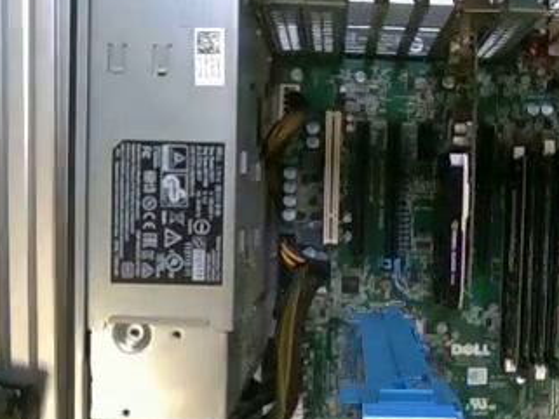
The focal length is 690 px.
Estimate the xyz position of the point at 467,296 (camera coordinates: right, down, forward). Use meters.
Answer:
(0.127, 0.059, 0.452)

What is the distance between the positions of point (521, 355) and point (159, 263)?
0.843 feet

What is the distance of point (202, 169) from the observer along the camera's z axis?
31.6 cm

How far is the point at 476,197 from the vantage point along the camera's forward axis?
448mm

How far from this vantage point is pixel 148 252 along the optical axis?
12.49 inches

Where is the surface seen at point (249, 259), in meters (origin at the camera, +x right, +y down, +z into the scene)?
(-0.015, 0.026, 0.355)

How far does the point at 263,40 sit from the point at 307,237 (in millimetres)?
130

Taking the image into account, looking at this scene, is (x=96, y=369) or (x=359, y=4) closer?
(x=96, y=369)

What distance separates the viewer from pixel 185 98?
317 millimetres

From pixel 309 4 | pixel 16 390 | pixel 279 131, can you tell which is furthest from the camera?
pixel 16 390

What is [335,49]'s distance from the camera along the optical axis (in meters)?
0.45

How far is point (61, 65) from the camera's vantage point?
49.8cm

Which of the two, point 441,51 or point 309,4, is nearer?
point 309,4

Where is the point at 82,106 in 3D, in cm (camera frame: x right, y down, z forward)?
(-8.6, -4.5, 31.7)

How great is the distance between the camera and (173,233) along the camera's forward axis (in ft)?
1.04

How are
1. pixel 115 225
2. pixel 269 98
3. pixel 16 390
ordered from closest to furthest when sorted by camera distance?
pixel 115 225, pixel 269 98, pixel 16 390

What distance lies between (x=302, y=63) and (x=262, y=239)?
136 millimetres

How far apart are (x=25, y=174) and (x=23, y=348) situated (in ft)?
0.40

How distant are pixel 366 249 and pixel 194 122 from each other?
0.18 meters

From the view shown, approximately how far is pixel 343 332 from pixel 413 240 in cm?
7.8

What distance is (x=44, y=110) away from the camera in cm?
50.0

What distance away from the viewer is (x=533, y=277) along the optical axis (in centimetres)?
44.2

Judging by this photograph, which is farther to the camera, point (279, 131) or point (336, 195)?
point (336, 195)
